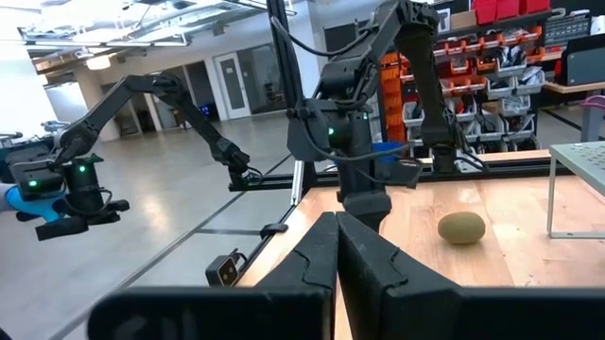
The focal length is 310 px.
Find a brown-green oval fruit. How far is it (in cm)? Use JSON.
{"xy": [460, 227], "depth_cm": 49.5}
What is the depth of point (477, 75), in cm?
208.2
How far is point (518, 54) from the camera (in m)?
1.92
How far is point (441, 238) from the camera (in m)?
0.54
